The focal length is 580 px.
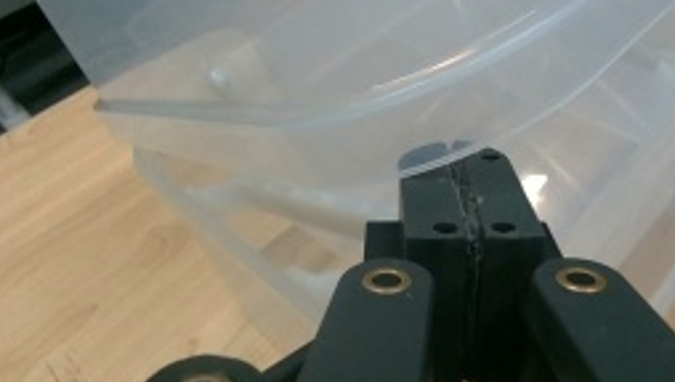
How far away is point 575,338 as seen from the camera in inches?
2.48

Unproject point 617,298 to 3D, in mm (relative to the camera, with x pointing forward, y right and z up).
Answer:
(70, 36, -14)

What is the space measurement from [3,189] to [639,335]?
399mm

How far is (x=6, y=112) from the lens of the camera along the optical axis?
1588 mm

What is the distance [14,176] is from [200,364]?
0.375 meters

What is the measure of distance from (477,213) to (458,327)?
0.019 metres

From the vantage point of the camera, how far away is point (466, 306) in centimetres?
8.8

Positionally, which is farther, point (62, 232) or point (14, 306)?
point (62, 232)

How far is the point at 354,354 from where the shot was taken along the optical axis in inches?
2.51

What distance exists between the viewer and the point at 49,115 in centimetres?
43.3

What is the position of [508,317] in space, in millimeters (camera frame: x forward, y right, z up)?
(86, 26, -19)

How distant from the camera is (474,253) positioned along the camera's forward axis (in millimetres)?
87

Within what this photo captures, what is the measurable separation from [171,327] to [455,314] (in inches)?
8.90

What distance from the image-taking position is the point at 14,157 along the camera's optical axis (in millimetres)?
403

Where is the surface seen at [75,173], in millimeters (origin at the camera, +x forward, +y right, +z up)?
(380, -161, 11)

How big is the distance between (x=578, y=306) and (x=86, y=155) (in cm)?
37.7

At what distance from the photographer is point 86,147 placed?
1.306 feet

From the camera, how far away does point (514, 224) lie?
87mm
